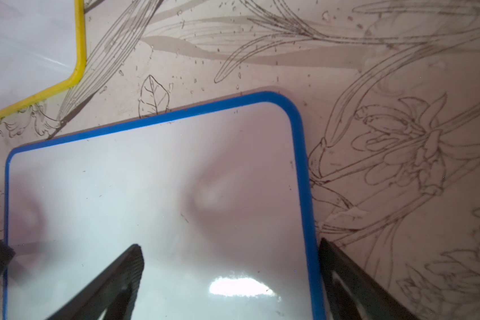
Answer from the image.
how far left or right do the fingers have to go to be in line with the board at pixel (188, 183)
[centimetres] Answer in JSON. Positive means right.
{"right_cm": -2.9}

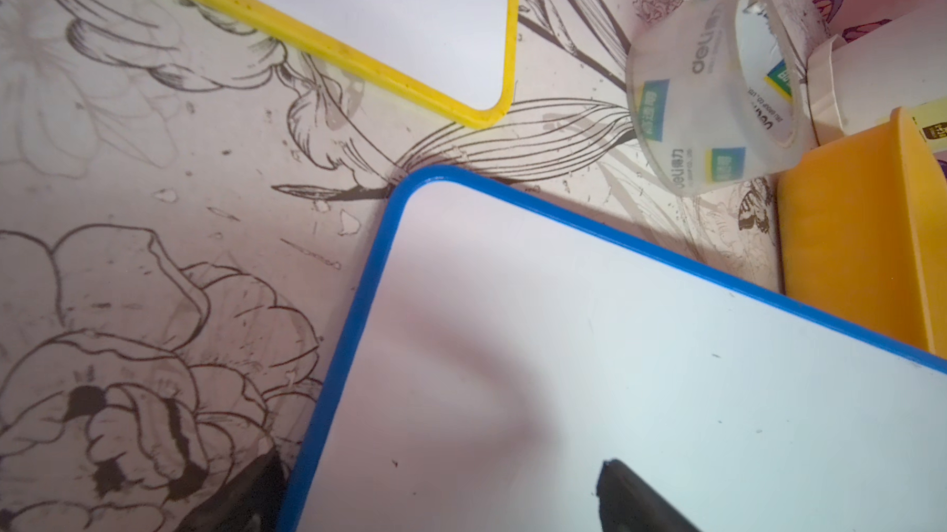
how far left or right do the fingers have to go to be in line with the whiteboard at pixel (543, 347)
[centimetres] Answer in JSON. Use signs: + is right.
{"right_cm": 3.6}

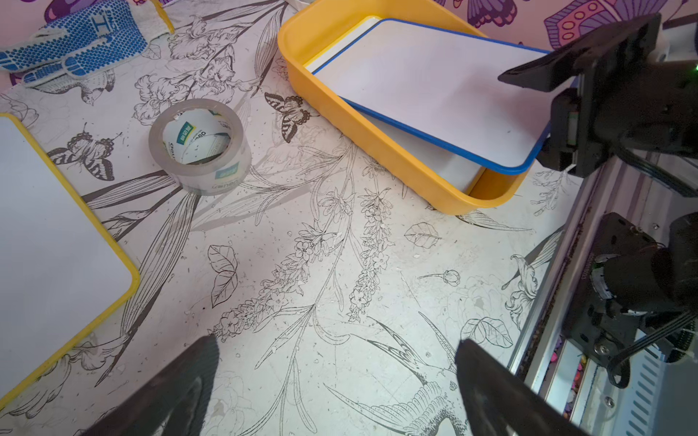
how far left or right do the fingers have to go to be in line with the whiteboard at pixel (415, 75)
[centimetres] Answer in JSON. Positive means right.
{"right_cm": 10.6}

